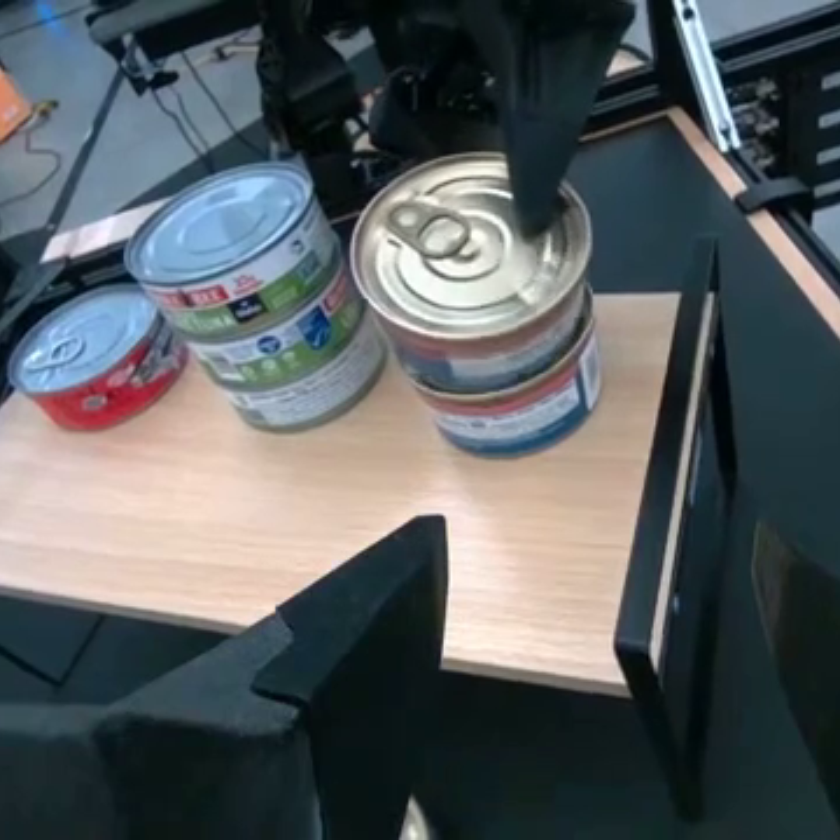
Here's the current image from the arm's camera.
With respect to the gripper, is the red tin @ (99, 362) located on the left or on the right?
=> Should be left.
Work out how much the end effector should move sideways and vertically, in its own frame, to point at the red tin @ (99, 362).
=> The gripper should go 23.4 centimeters left and 4.7 centimeters down.
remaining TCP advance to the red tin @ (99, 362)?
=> Still 28.4 centimeters.
